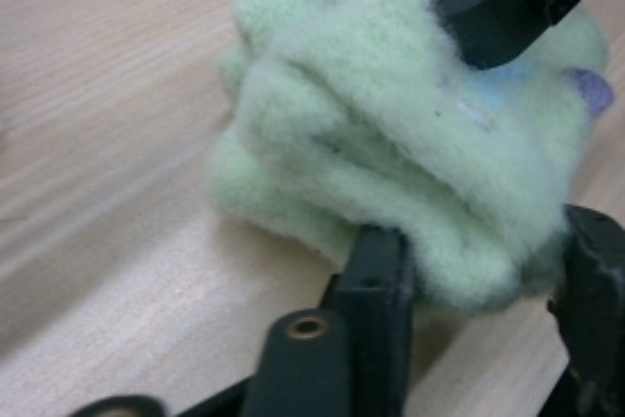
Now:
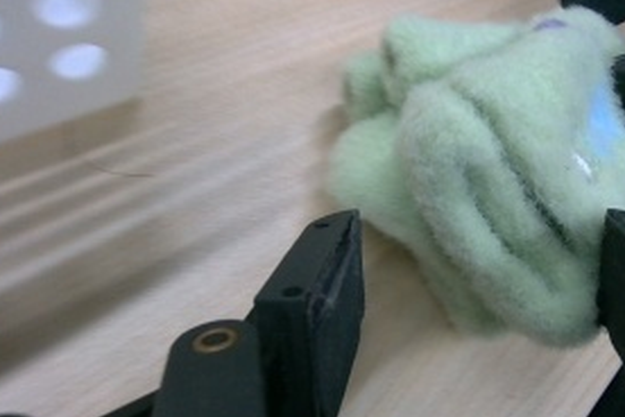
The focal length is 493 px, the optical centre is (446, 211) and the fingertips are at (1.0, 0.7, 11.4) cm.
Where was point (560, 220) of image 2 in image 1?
[437, 177]
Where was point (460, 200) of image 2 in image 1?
[329, 168]
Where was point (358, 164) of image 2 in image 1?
[230, 163]
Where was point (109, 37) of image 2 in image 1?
out of view
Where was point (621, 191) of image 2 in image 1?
[529, 132]
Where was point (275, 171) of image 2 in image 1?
[166, 187]
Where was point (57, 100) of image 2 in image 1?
out of view
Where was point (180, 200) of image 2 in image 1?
[60, 237]
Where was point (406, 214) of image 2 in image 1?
[283, 206]
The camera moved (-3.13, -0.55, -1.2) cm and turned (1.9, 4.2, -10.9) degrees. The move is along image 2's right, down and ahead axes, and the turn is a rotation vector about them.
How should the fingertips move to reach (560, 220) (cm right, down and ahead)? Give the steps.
Same point in image 1: (437, 177)
Lens distortion: small
With the camera's turn undone = (437, 177) rotated by (-1.9, -4.2, 10.9) degrees = (406, 189)
Disparity in x = 406 - 560 = -154 px
Pixels from centre = 406 - 446 = -40 px
Depth = (focal length × move right - pixels from centre × move ahead) / disparity = (493 × (-3.13) - (-40) × (-1.2)) / (-154) = (-1543.09 - 48) / (-154) = -1591.09 / (-154) = 10.3 cm
Right of the camera = (x - centre x) × depth / focal length = (560 - 446) × 10.3 / 493 = 2.4 cm
Down from the camera = (y - centre y) × depth / focal length = (220 - 211) × 10.3 / 493 = 0.2 cm
From the fingertips = (right, down, depth) - fingertips = (2.4, 0.2, 10.3) - (1.0, 0.7, 11.4) = (1.4, -0.5, -1.1) cm
Between the fingers? yes
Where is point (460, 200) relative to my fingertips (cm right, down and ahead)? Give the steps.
Same point in image 1: (329, 168)
Lens distortion: small
With the camera's turn undone = (329, 168) rotated by (-1.9, -4.2, 10.9) degrees = (300, 159)
Disparity in x = 300 - 460 = -160 px
Pixels from centre = 300 - 446 = -146 px
Depth = (focal length × move right - pixels from centre × move ahead) / disparity = (493 × (-3.13) - (-146) × (-1.2)) / (-160) = (-1543.09 - 175.2) / (-160) = -1718.29 / (-160) = 10.7 cm
Right of the camera = (x - centre x) × depth / focal length = (460 - 446) × 10.7 / 493 = 0.3 cm
Down from the camera = (y - centre y) × depth / focal length = (200 - 211) × 10.7 / 493 = -0.2 cm
From the fingertips = (right, down, depth) - fingertips = (0.3, -0.2, 10.7) - (1.0, 0.7, 11.4) = (-0.7, -0.9, -0.7) cm
Between the fingers? maybe
